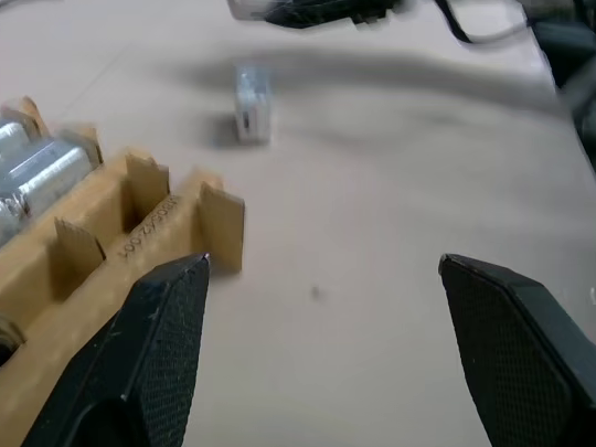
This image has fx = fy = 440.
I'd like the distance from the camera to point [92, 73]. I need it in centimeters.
Its depth is about 34.5 centimeters.
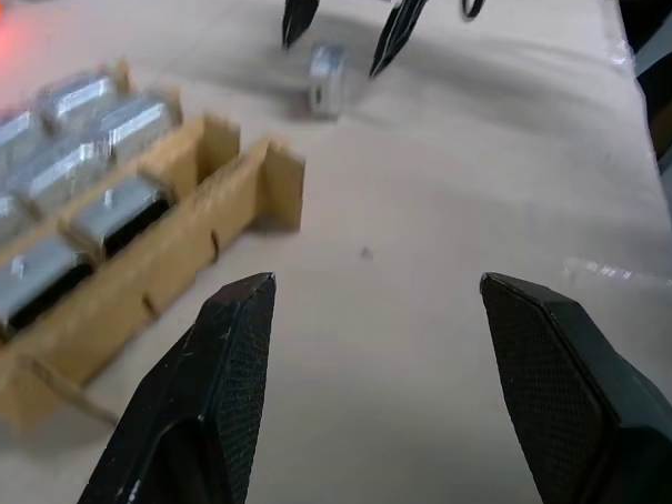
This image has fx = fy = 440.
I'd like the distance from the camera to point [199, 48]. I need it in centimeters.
Its depth is about 36.4 centimeters.
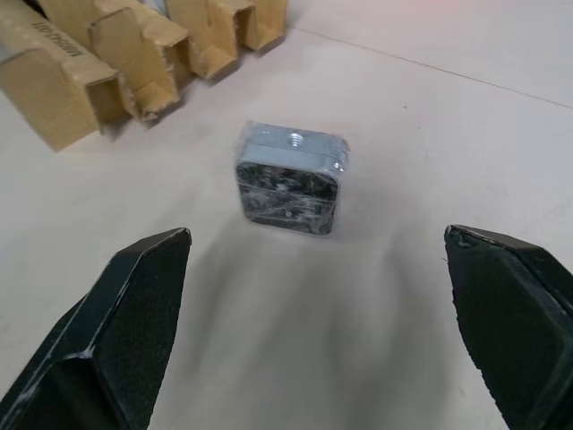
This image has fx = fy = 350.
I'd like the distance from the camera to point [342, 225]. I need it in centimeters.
Its depth is about 15.5 centimeters.
